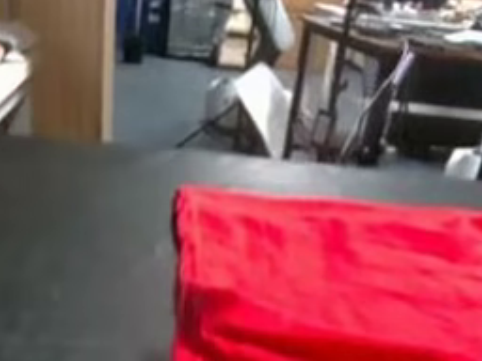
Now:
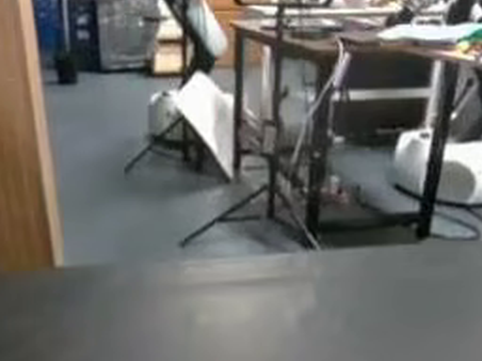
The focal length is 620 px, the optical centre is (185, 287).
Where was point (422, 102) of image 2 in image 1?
[481, 125]
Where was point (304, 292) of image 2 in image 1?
[330, 189]
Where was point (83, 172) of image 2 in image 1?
[135, 143]
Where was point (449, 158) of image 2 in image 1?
out of view
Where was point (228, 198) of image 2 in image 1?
hidden
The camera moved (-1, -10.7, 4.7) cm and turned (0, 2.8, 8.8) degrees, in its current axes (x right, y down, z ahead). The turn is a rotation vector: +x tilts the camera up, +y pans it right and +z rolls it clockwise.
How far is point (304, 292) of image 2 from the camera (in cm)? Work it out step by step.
In image 1: (330, 189)
Lens distortion: small
With the camera's turn undone = (330, 189) rotated by (0, -2.8, -8.8) degrees = (282, 171)
Disparity in y = 171 - 292 = -121 px
Pixels from centre = 171 - 287 = -116 px
Depth = (focal length × move down - pixels from centre × move ahead) / disparity = (620 × (-10.7) - (-116) × 4.7) / (-121) = (-6634 - (-545.2)) / (-121) = -6088.8 / (-121) = 50.3 cm
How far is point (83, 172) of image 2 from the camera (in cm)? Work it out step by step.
In image 1: (135, 143)
Lens distortion: small
With the camera's turn undone = (135, 143) rotated by (0, -2.8, -8.8) degrees = (83, 154)
Disparity in y = 154 - 172 = -18 px
Pixels from centre = 154 - 287 = -133 px
Depth = (focal length × move down - pixels from centre × move ahead) / disparity = (620 × (-10.7) - (-133) × 4.7) / (-18) = (-6634 - (-625.1)) / (-18) = -6008.9 / (-18) = 333.8 cm
